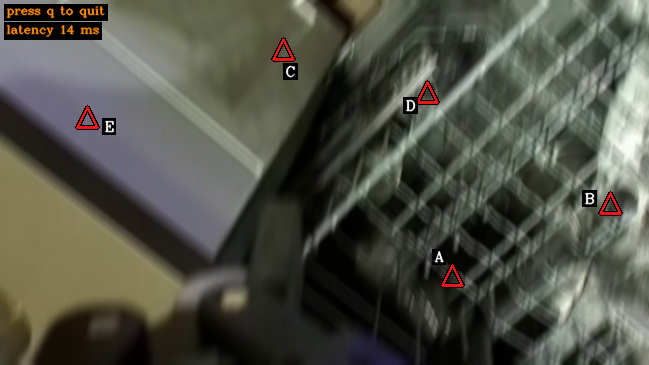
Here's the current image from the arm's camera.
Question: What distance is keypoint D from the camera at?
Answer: About 95.9 cm.

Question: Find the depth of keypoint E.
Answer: About 56.3 cm.

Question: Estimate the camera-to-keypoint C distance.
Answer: About 96.6 cm.

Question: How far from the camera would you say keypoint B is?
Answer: About 76.9 cm.

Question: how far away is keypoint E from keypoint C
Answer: About 44.0 cm.

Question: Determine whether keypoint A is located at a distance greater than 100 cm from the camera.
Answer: Nope.

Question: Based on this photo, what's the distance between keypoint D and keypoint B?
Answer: About 29.2 cm.

